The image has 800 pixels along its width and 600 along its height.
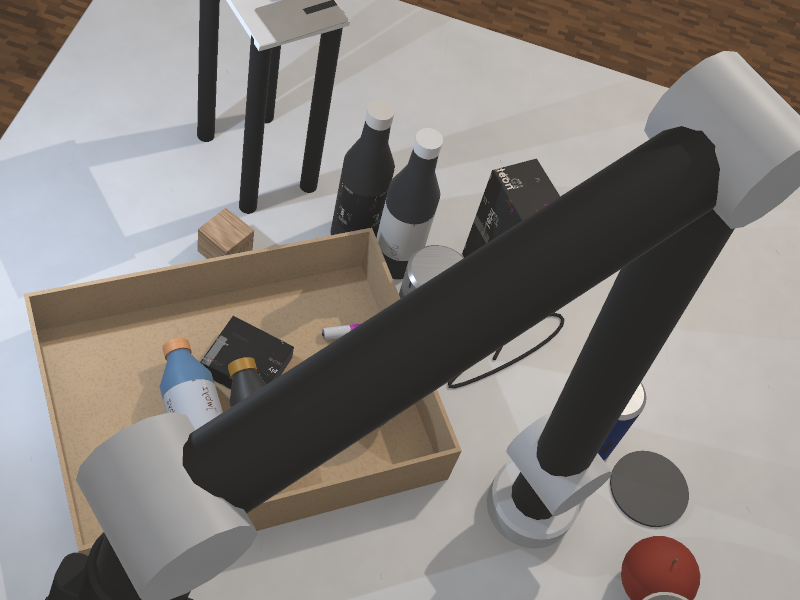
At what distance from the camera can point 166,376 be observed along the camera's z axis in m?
1.224

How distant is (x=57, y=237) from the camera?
53.42 inches

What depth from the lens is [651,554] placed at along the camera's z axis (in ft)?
3.878

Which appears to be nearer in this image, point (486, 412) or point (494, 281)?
point (494, 281)

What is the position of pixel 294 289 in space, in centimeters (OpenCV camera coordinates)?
(-12.7, -1.3, 136.8)

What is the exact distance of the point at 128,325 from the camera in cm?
130.5

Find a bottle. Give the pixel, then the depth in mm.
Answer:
(411, 204), 1283 mm

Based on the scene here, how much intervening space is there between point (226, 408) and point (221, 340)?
7.7cm

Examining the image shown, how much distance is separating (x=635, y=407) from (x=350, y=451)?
31.6cm

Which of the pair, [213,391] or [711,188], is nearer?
[711,188]

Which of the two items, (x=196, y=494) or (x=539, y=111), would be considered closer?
(x=196, y=494)

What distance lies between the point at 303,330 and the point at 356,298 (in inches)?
3.17

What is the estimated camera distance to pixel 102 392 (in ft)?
4.115

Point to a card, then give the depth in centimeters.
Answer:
(299, 17), 120.0 centimeters

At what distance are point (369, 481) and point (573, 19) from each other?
188.8cm

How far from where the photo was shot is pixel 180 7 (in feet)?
5.229

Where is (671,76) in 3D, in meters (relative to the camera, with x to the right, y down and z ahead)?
(0.655, -0.540, 2.742)

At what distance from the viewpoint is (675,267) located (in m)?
0.783

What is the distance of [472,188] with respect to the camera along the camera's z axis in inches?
59.12
